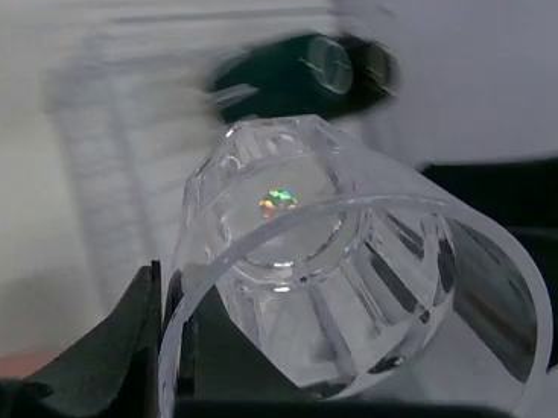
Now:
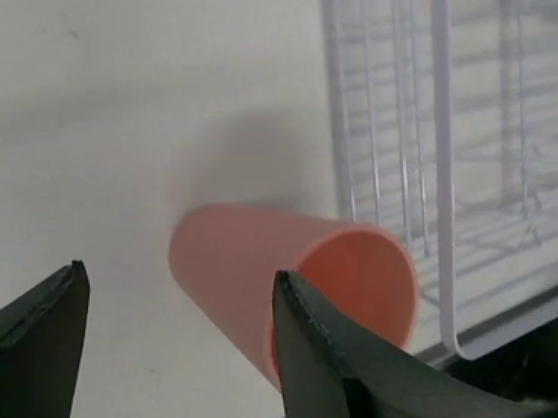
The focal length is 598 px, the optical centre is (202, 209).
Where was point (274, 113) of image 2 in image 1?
[39, 276]
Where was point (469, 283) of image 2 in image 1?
hidden
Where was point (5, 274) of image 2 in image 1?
out of view
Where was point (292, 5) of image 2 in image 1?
[42, 191]
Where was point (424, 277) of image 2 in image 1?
hidden
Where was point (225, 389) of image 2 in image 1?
out of view
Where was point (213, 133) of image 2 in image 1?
out of view
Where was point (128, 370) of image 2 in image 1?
out of view
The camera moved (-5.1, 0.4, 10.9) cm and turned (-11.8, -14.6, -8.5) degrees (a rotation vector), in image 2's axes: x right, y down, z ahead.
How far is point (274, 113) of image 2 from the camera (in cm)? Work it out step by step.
Same point in image 1: (39, 276)
Lens distortion: small
Corrected for the turn = (39, 276) rotated by (11.8, 14.6, 8.5) degrees = (196, 139)
Disparity in x = 196 − 274 = -78 px
Pixels from centre = 196 − 202 = -6 px
Depth = (focal length × move right − pixels from centre × move ahead) ÷ disparity = (598 × (-5.1) − (-6) × 10.9) ÷ (-78) = (-3049.8 − (-65.4)) ÷ (-78) = -2984.4 ÷ (-78) = 38.3 cm
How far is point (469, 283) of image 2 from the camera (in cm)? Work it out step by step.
Same point in image 1: hidden, so can't triangulate
Depth by eye ≈ 49.9 cm
